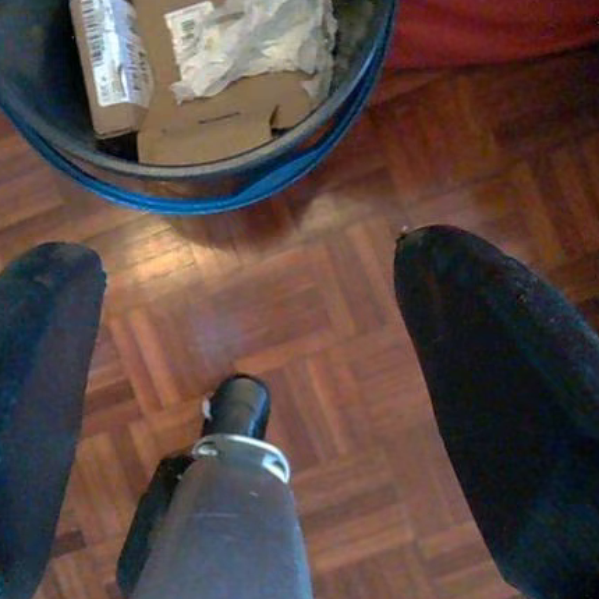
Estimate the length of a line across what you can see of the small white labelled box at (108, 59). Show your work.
True size ≈ 6.1 cm
Edges: (80, 65), (144, 52)
Apparent size = √((144 − 80)² + (65 − 52)²) = 65 px
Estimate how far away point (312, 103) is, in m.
0.448
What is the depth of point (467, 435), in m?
0.079
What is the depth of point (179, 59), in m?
0.502
